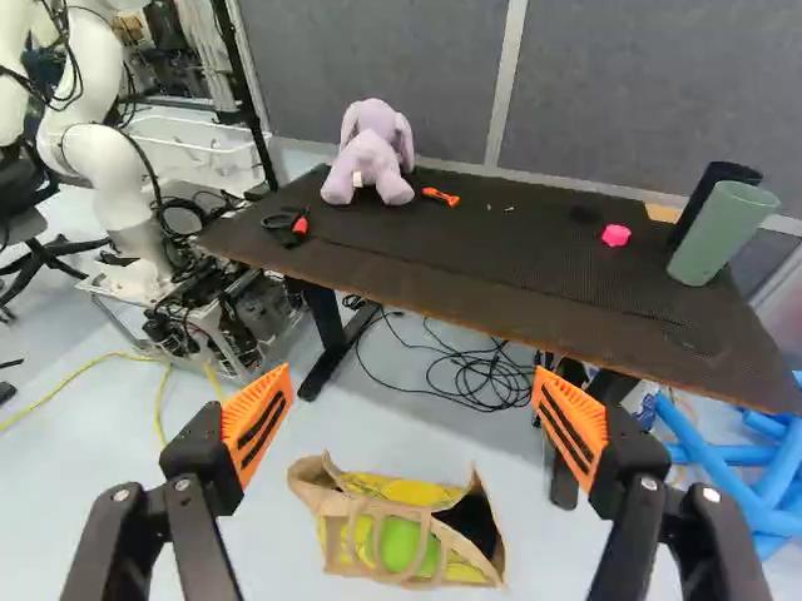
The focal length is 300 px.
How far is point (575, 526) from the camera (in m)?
0.829
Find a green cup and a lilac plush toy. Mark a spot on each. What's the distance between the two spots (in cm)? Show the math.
Green cup: at (724, 232), depth ≈ 48.4 cm
Lilac plush toy: at (370, 165), depth ≈ 75.0 cm
Offset across the image ≈ 66.8 cm
Depth offset = 75.0 - 48.4 = 26.6 cm
Total distance = √(offset across the image² + depth offset²) = √(66.8² + 26.6²) = 71.9 cm
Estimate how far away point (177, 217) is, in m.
0.927
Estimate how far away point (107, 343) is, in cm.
129.2
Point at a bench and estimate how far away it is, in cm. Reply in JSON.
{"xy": [501, 286], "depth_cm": 55.9}
